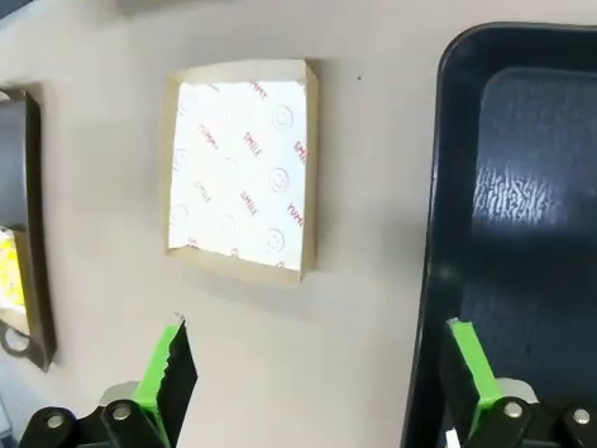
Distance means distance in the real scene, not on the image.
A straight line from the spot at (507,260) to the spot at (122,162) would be 0.35 m long.
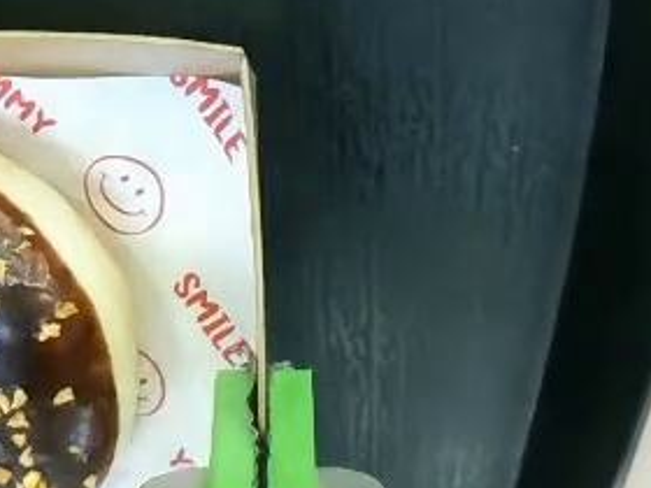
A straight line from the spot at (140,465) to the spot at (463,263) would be 0.09 m long.
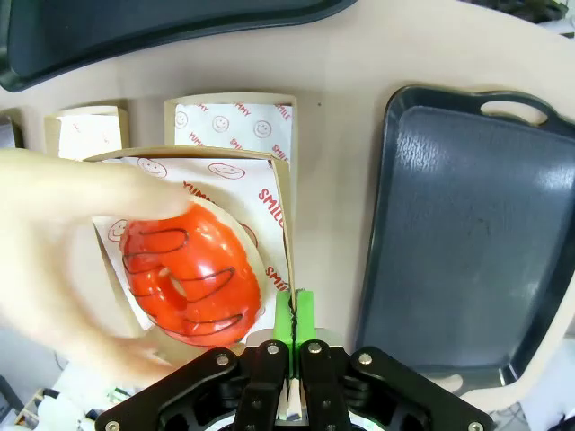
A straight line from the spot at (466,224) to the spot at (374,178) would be 0.12 m long.
